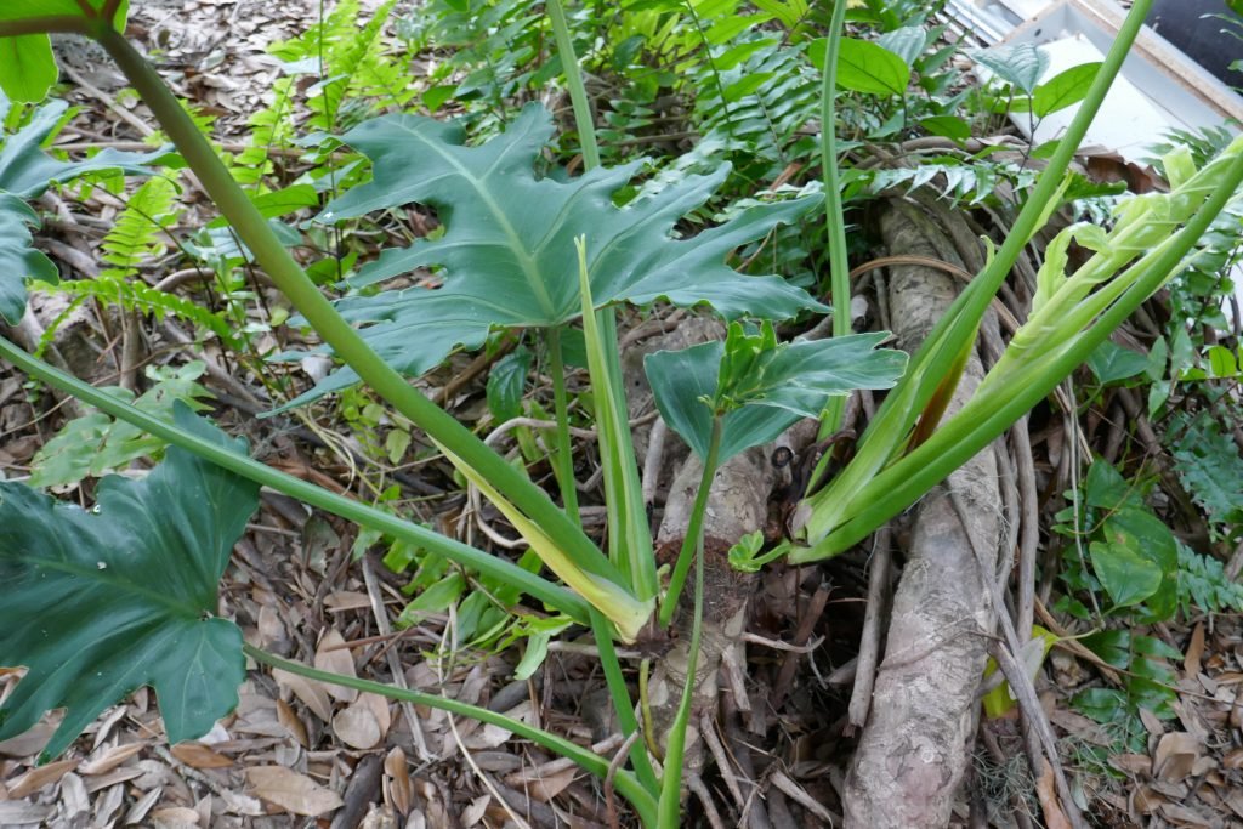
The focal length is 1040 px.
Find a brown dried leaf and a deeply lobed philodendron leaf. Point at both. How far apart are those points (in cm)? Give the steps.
Brown dried leaf: pixel (293, 790), depth ≈ 82.7 cm
Deeply lobed philodendron leaf: pixel (535, 243), depth ≈ 78.7 cm
Difference in the image plane ≈ 47.3 cm
Depth difference = 82.7 − 78.7 = 4.0 cm
Distance = √(difference in the image plane² + depth difference²) = √(47.3² + 4.0²) = 47.5 cm
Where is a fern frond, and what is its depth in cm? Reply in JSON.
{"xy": [152, 304], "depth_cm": 97.5}
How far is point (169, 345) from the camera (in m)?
1.07
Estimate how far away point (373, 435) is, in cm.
102.4
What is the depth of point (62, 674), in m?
0.65
